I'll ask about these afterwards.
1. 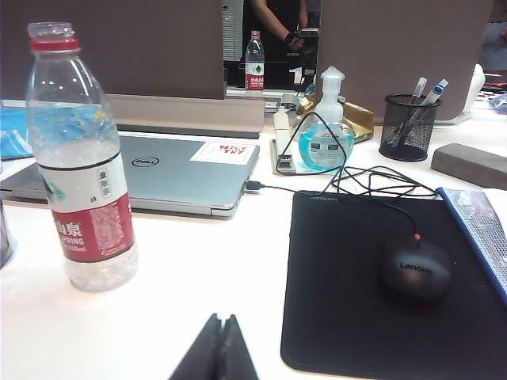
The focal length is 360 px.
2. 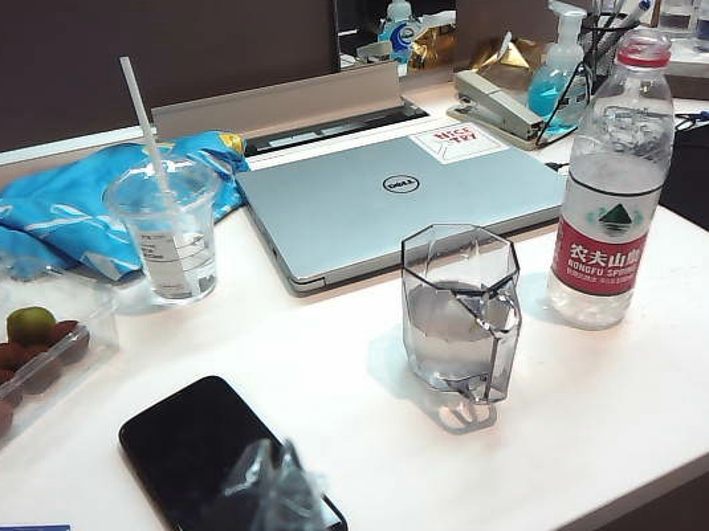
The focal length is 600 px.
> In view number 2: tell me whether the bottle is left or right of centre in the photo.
right
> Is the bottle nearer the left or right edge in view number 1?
left
